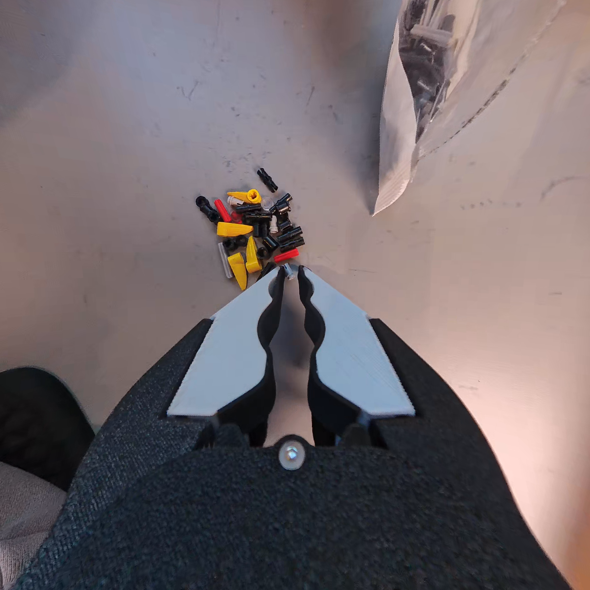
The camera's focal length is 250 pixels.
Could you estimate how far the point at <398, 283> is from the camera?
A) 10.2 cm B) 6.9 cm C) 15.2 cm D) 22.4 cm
C
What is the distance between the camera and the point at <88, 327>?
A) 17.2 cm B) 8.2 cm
A
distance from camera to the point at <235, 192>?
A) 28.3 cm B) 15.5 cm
B
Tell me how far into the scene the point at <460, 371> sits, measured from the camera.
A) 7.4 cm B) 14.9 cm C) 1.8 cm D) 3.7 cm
B
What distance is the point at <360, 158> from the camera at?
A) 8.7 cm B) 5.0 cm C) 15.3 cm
C
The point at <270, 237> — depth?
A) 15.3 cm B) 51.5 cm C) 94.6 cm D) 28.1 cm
A
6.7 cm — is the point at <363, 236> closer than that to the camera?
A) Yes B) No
B
